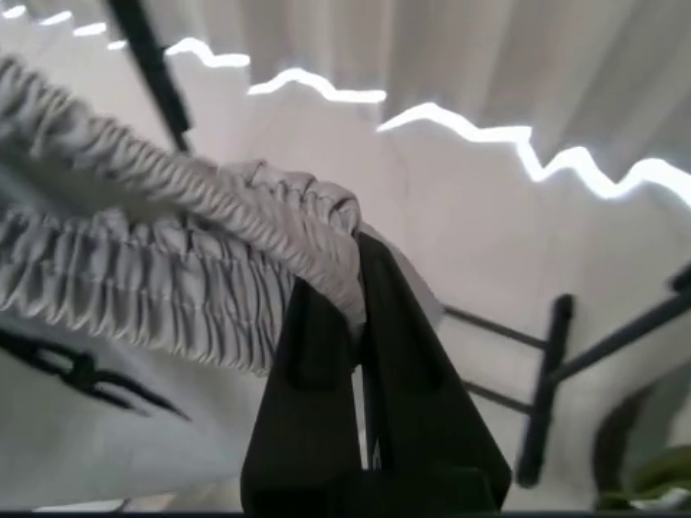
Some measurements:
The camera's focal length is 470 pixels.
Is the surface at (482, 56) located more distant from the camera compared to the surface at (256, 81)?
no

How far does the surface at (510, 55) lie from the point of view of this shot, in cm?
Approximately 106.7 centimetres.

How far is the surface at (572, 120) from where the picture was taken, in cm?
The depth is 110.5 centimetres.

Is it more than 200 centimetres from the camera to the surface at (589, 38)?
no

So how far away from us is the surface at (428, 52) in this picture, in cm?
Its depth is about 115.2 centimetres.

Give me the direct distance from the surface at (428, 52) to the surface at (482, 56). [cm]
I'd say 13.1 centimetres.

